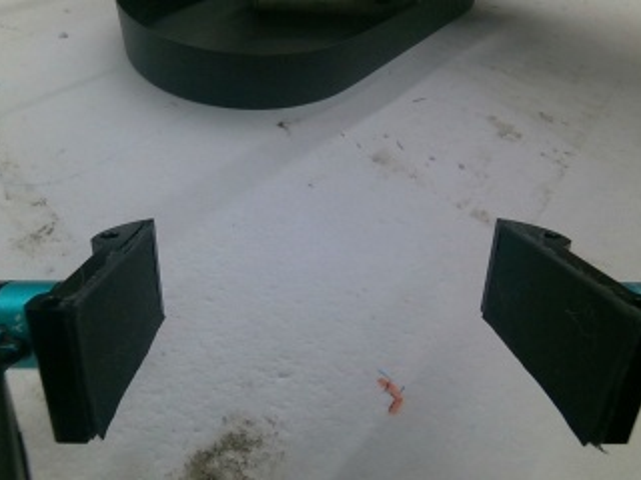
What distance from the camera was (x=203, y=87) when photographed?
21.9 centimetres

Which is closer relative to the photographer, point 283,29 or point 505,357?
point 505,357

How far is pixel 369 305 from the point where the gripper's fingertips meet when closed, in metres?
0.052

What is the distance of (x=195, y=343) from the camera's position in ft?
0.464

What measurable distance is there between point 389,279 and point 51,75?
216 millimetres

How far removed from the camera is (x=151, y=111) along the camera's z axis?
0.718ft

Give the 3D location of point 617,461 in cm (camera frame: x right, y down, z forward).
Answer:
(8.8, 6.6, 13.6)

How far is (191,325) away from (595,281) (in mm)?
115

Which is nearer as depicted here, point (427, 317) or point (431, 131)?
point (427, 317)

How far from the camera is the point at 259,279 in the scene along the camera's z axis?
0.161m

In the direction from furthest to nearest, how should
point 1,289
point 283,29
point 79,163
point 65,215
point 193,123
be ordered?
point 283,29 → point 193,123 → point 79,163 → point 65,215 → point 1,289

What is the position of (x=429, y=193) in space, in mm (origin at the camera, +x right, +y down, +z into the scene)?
(49, -21, 203)

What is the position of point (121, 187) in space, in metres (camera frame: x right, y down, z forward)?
(-0.087, -0.023, 0.182)

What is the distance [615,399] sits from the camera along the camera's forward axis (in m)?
0.073

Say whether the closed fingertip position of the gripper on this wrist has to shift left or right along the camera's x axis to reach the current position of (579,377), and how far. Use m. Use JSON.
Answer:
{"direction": "right", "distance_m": 0.045}

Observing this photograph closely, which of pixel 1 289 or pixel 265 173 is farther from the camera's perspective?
pixel 265 173

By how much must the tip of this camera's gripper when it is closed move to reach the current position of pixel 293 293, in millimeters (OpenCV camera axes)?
(-10, 12, 45)

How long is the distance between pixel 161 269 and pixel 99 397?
91 mm

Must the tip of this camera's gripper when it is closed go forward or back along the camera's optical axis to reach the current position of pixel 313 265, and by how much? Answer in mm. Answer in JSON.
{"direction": "forward", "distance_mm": 54}

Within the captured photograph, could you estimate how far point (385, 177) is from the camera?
0.206 metres

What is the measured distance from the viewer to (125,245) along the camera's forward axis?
0.283ft

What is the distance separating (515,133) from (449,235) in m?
0.093

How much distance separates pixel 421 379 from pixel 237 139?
138 millimetres

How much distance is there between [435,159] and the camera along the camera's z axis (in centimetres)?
21.9

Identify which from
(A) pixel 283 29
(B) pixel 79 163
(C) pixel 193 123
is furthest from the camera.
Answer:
(A) pixel 283 29

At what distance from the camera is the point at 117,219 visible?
0.559ft

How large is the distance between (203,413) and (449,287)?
0.100 metres
